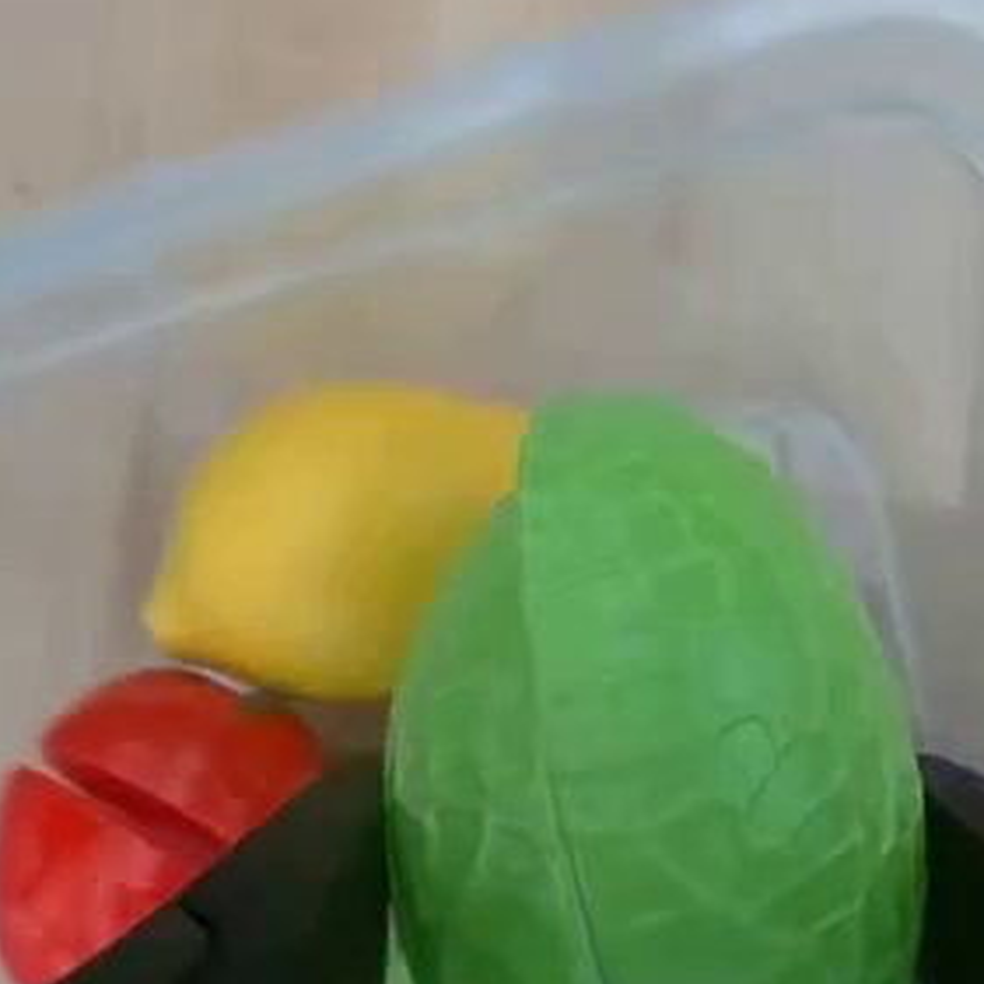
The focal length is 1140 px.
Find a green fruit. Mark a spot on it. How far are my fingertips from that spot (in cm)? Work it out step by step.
Where the fingertips would meet: pixel (645, 820), depth ≈ 10.9 cm
Green fruit: pixel (653, 733), depth ≈ 8.9 cm
Ahead = object depth − fingertip depth = 8.9 − 10.9 = -2.0 cm
Right of the fingertips ≈ -0.1 cm
Down from the fingertips ≈ -1.0 cm
Total distance = √(ahead² + right² + down²) = √((-2.0)² + (-0.1)² + (-1.0)²) = 2.2 cm
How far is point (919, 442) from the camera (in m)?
0.167
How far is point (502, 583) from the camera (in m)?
0.095
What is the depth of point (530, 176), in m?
0.183
